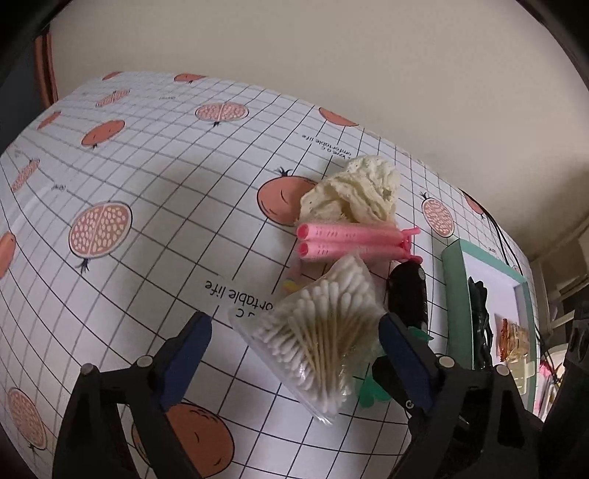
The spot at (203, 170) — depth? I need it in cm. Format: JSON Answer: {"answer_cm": 19.3}
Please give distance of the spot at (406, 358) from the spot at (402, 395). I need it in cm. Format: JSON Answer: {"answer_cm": 3.3}
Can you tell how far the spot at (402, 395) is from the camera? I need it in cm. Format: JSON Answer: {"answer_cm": 8.8}
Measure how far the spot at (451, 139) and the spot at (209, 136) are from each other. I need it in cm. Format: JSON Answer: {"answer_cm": 39.8}
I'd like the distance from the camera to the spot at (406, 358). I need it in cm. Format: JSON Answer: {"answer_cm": 7.7}
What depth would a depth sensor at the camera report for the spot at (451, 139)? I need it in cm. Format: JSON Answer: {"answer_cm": 29.9}
